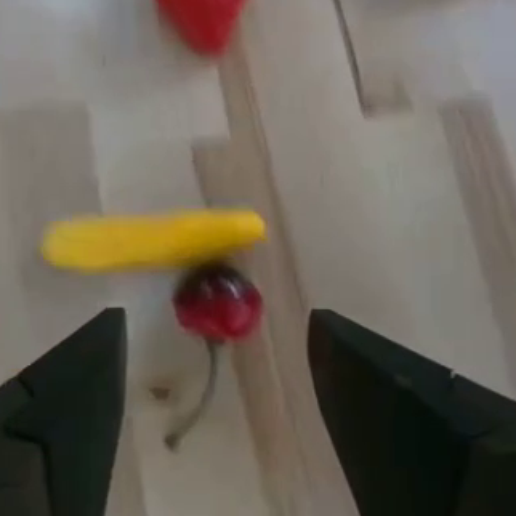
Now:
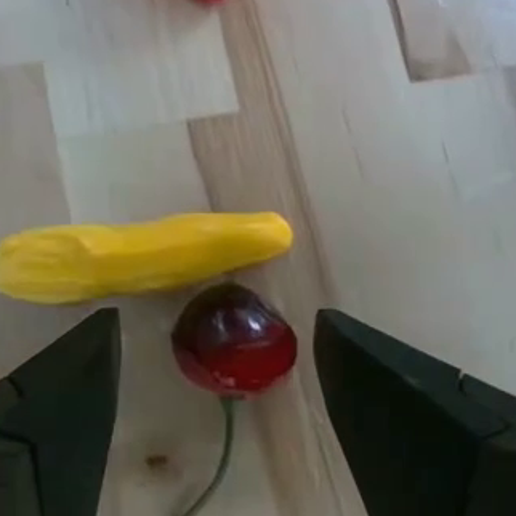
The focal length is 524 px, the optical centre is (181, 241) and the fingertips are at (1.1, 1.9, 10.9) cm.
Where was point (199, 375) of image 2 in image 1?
[192, 326]
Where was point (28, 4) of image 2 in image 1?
[76, 59]
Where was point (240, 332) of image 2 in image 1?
[223, 294]
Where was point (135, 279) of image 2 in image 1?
[148, 257]
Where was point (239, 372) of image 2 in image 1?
[221, 324]
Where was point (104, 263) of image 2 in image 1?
[127, 246]
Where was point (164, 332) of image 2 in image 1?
[167, 294]
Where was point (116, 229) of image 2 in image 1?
[135, 221]
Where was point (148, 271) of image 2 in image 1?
[158, 251]
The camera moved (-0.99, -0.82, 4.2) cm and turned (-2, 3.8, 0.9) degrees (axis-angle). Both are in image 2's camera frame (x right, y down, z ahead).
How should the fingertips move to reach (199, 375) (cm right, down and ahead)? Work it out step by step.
Match in image 1: (192, 326)
Lens distortion: small
Corrected for the turn = (192, 326) rotated by (2, -3.8, -0.9) degrees = (158, 307)
Parallax in y = 307 - 375 = -68 px
Pixels from centre = 307 - 241 = 66 px
Depth = (focal length * move down - pixels from centre * move ahead) / parallax = (524 * (-0.82) - 66 * 4.2) / (-68) = (-429.68 - 277.2) / (-68) = -706.88 / (-68) = 10.4 cm
Right of the camera = (x - centre x) * depth / focal length = (199 - 181) * 10.4 / 524 = 0.4 cm
Down from the camera = (y - centre y) * depth / focal length = (375 - 241) * 10.4 / 524 = 2.7 cm
Offset = (right, down, depth) - fingertips = (0.4, 2.7, 10.4) - (1.1, 1.9, 10.9) = (-0.7, 0.8, -0.5) cm
Between the fingers? yes
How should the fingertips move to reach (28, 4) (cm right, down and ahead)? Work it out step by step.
Match in image 1: (76, 59)
Lens distortion: small
Corrected for the turn = (76, 59) rotated by (2, -3.8, -0.9) degrees = (35, 37)
Parallax in y = 37 - 4 = 33 px
Pixels from centre = 37 - 241 = -204 px
Depth = (focal length * move down - pixels from centre * move ahead) / parallax = (524 * (-0.82) - (-204) * 4.2) / 33 = (-429.68 - (-856.8)) / 33 = 427.12 / 33 = 12.9 cm
Right of the camera = (x - centre x) * depth / focal length = (28 - 181) * 12.9 / 524 = -3.8 cm
Down from the camera = (y - centre y) * depth / focal length = (4 - 241) * 12.9 / 524 = -5.8 cm
Offset = (right, down, depth) - fingertips = (-3.8, -5.8, 12.9) - (1.1, 1.9, 10.9) = (-4.9, -7.7, 2.0) cm
Between the fingers? no
